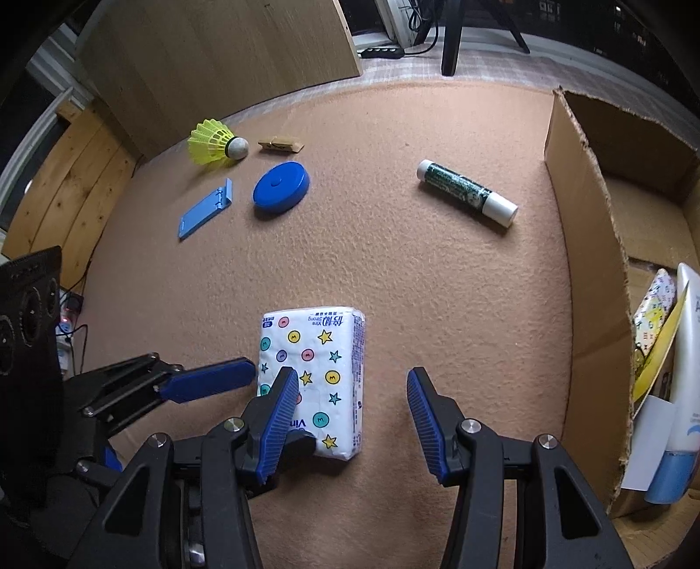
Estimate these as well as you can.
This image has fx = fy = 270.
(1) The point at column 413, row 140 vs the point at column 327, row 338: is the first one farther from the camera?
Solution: yes
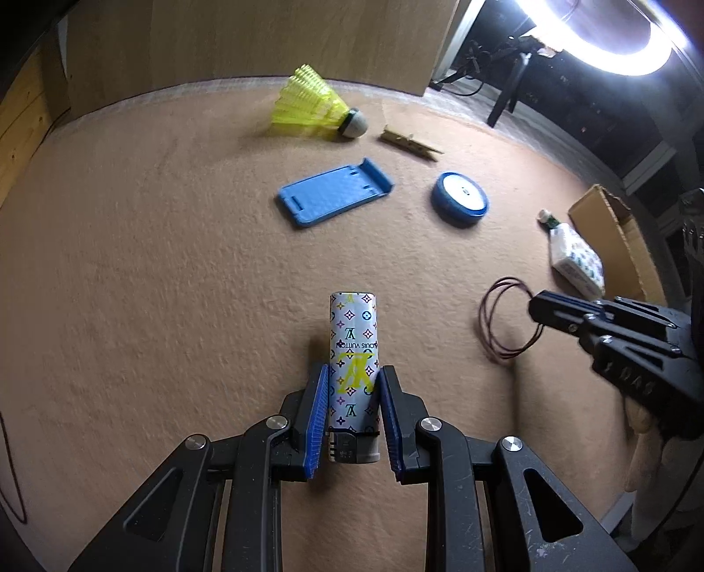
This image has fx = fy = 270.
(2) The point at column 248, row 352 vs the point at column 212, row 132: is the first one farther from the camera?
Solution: no
